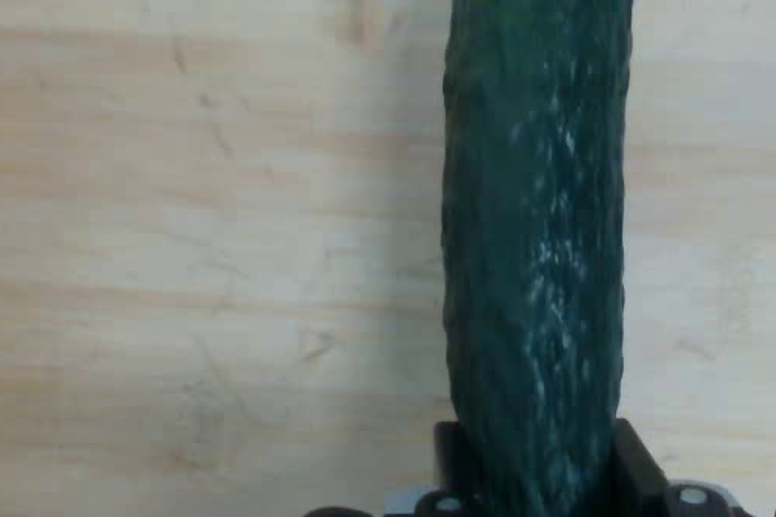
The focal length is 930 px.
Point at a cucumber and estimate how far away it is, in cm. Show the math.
Location: (538, 277)
Endpoints: (444, 305), (623, 308)
Size in the image = √((623 - 444)² + (308 - 305)²) = 179 px
Physical size ≈ 3.3 cm
Depth = focal length · physical size / size in the image = 930 · 3.3 / 179 = 17.1 cm
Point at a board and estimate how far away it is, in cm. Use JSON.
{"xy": [171, 308], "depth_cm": 23.9}
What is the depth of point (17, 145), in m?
0.247
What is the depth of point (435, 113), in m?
0.239
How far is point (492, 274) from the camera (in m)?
0.167
